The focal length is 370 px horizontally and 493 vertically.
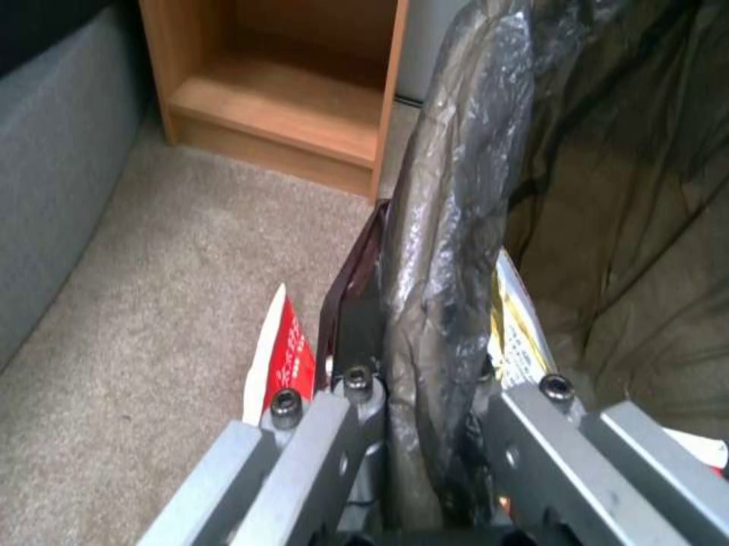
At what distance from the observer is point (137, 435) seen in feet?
1.393

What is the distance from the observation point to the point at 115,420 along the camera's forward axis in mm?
429

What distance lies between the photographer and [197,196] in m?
0.628

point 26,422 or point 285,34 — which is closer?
point 26,422

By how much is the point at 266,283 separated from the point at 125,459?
0.781 ft

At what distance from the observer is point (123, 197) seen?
597mm

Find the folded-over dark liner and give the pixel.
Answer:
(448, 250)

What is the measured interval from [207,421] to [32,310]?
0.232 meters

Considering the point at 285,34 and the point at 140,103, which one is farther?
the point at 285,34

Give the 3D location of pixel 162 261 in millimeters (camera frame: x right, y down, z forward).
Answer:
(-299, -17, 549)

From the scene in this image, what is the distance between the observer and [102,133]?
0.533 meters

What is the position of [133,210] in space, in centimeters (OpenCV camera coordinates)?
(-36.6, -7.9, 58.8)

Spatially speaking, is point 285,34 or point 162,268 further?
point 285,34

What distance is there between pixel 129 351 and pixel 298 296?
0.222m

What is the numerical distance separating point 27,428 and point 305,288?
0.341 metres

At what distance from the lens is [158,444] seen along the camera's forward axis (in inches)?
16.70

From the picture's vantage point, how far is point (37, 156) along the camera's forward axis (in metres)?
0.422

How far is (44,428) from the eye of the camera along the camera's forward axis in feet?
1.350
